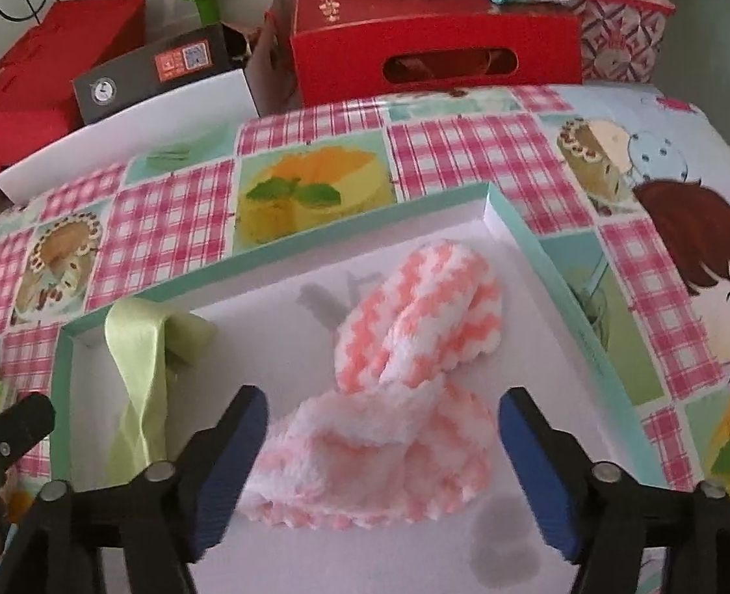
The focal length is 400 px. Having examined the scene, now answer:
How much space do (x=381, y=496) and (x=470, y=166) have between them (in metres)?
0.220

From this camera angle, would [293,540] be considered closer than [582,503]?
No

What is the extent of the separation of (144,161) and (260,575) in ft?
1.134

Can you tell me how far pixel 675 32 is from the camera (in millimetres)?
493

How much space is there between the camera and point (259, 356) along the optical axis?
0.689 ft

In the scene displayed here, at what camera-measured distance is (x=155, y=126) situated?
0.348m

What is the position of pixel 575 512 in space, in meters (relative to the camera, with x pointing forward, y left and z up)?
(0.060, -0.040, -0.042)

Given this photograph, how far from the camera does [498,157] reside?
0.866 feet

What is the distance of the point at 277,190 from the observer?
27.3 cm

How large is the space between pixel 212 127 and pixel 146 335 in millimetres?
279

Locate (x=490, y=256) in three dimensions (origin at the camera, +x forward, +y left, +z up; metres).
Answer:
(0.220, -0.072, 0.023)

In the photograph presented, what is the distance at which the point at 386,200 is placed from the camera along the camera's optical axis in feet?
0.839

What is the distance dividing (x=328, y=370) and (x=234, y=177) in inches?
6.92

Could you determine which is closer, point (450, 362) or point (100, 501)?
point (100, 501)

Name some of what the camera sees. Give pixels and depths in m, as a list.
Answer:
- light green cloth (138,380): 0.168 m
- fluffy pink-and-white cloth (418,315): 0.155 m

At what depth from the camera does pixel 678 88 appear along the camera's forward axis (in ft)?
1.979

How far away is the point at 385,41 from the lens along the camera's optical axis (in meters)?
0.346

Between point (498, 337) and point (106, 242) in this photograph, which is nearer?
point (498, 337)
